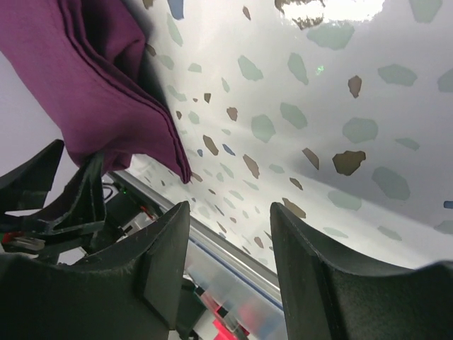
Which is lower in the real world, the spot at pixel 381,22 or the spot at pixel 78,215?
The one that's lower is the spot at pixel 381,22.
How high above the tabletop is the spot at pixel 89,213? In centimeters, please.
Relative to the tabletop, the height of the spot at pixel 89,213 is 9.4 centimeters.
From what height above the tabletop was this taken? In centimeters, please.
The camera is 9.3 centimeters above the tabletop.
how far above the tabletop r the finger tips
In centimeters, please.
The fingertips are 4.2 centimeters off the tabletop.
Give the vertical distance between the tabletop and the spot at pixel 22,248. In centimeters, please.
Relative to the tabletop, the height of the spot at pixel 22,248 is 14.5 centimeters.
